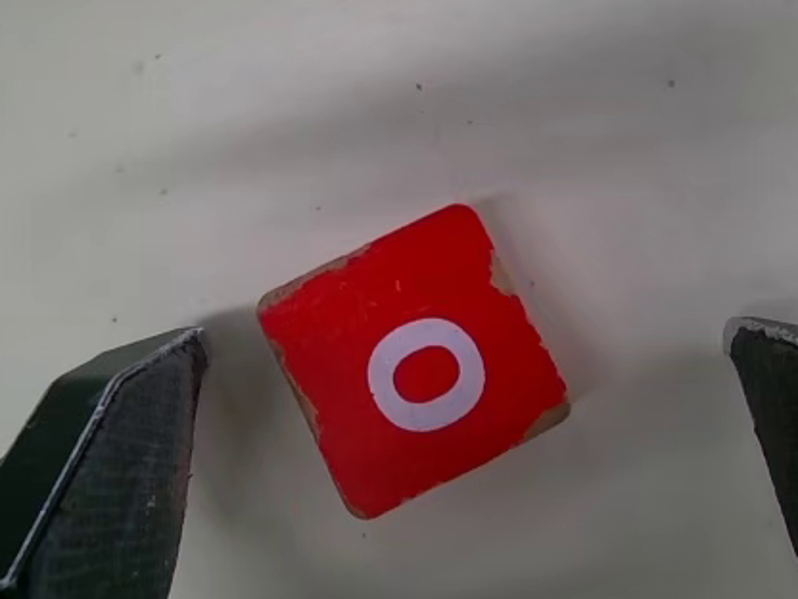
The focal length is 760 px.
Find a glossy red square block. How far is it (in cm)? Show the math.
Pixel: (411, 361)
Endpoints: (359, 250), (469, 470)
Span in the image = sqrt((469 - 359)**2 + (470 - 250)**2) = 246 px
True span ~ 3.2 cm
Depth = focal length * true span / span in the image = 760 * 3.2 / 246 = 9.9 cm
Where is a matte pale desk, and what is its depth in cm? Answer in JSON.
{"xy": [722, 68], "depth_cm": 11.6}
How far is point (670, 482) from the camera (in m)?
0.10
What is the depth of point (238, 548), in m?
0.10
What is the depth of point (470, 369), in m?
0.10
